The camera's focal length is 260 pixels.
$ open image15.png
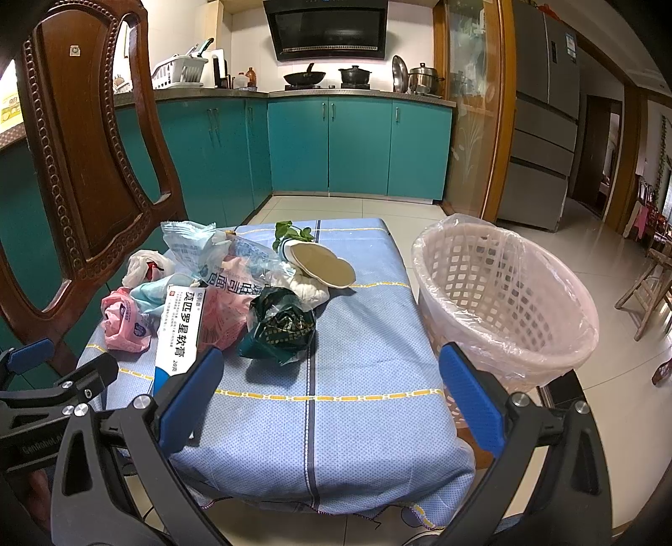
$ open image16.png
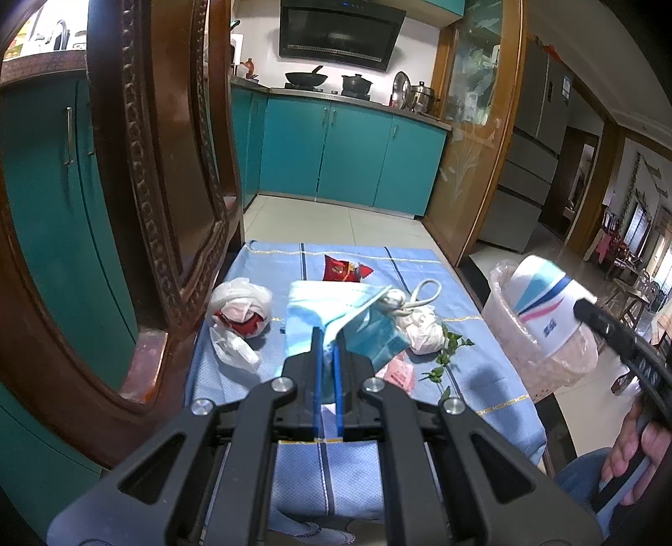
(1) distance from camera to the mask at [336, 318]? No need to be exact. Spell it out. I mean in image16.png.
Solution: Twelve centimetres
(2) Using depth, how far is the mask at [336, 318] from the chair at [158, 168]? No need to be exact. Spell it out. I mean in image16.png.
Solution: Seventeen centimetres
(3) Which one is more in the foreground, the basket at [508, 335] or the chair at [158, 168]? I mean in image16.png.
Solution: The chair
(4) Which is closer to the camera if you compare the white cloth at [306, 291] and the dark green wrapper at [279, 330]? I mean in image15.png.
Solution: The dark green wrapper
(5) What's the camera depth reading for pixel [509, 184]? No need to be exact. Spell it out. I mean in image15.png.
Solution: One hundred forty-five centimetres
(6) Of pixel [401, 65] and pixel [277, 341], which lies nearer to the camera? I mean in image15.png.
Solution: Pixel [277, 341]
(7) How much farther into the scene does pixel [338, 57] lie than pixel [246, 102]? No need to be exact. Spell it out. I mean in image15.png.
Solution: Thirty-six centimetres
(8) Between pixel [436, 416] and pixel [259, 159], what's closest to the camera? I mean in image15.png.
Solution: Pixel [436, 416]
